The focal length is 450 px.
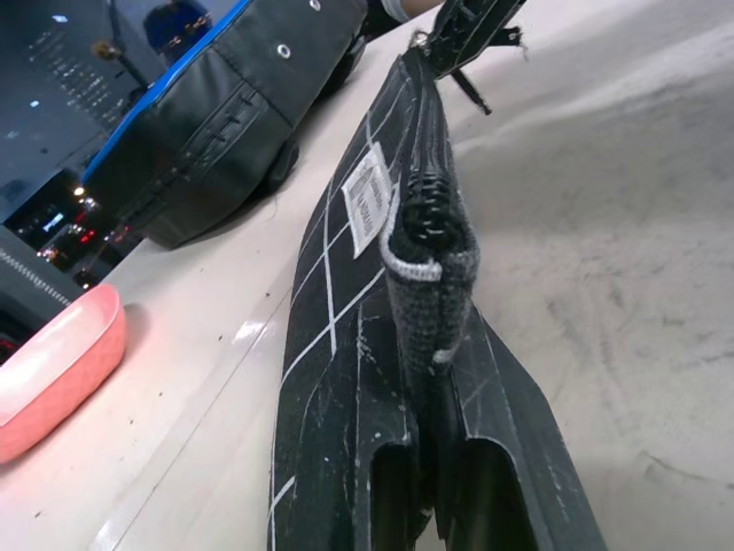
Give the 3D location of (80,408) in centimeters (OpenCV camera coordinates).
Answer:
(-19.3, 8.8, 30.3)

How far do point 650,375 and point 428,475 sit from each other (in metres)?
0.075

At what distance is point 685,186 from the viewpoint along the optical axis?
14.8cm

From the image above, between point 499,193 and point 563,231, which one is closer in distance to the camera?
point 563,231

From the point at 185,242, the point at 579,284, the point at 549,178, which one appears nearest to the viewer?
the point at 579,284

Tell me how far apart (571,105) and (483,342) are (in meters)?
0.202

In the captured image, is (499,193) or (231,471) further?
(499,193)

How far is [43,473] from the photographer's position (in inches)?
10.30

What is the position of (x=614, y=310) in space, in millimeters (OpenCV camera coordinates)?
(70, 9, 129)

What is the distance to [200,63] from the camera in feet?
1.155

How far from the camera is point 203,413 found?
0.706 feet

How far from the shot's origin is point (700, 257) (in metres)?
0.126

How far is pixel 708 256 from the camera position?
12.5 cm

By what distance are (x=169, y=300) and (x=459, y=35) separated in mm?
294

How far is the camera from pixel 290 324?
165 mm

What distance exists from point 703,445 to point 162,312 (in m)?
0.350

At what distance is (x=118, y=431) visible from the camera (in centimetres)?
25.0

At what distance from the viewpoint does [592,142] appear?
0.639 feet

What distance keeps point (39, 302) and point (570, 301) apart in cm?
79.3

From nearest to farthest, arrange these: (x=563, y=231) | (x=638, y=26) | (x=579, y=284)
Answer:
(x=579, y=284)
(x=563, y=231)
(x=638, y=26)

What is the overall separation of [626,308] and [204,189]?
333mm

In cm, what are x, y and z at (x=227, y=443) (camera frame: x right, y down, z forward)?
(-5.8, 6.9, 18.8)

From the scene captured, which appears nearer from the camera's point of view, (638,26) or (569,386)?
(569,386)
